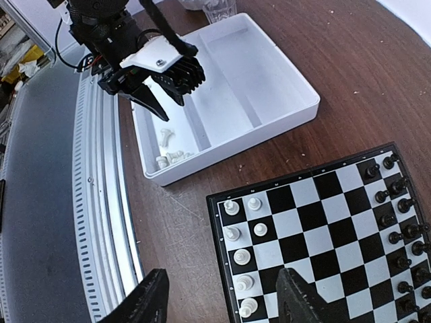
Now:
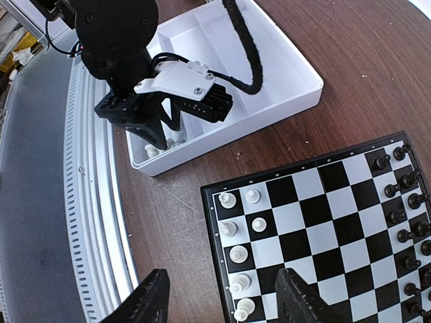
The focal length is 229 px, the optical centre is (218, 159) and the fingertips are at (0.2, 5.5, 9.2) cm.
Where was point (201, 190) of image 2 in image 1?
[206, 199]
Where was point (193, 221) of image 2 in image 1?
[199, 227]
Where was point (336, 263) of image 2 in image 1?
[332, 264]
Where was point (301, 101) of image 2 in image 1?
[299, 116]
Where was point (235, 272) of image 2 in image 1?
[238, 273]
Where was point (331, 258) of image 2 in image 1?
[327, 259]
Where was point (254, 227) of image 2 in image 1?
[256, 232]
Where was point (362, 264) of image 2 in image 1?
[356, 264]
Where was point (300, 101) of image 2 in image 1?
[298, 115]
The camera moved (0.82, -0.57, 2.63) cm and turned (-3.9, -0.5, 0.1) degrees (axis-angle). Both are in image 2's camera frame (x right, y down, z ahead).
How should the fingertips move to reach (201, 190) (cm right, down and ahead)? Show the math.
In image 1: (206, 199)
Lens distortion: small
Corrected for the turn = (206, 199) rotated by (3.9, 0.5, -0.1) degrees = (208, 183)
Shift in x = 208 − 201 = 7 px, too small to triangulate
Depth ≈ 27.5 cm
Right of the camera ≈ -2.2 cm
Down from the camera ≈ 3.8 cm
Offset = (right, down, depth) − fingertips = (-2.2, 3.8, 27.5) − (0.2, 5.5, 9.2) = (-2.4, -1.7, 18.3) cm
Between the fingers? no
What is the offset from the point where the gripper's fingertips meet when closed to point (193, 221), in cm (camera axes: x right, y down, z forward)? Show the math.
In image 1: (199, 227)
Lens distortion: too large to triangulate
Depth ≈ 28.1 cm
Right of the camera ≈ -3.2 cm
Down from the camera ≈ 7.7 cm
Offset = (right, down, depth) − fingertips = (-3.2, 7.7, 28.1) − (0.2, 5.5, 9.2) = (-3.4, 2.2, 18.9) cm
Between the fingers? no
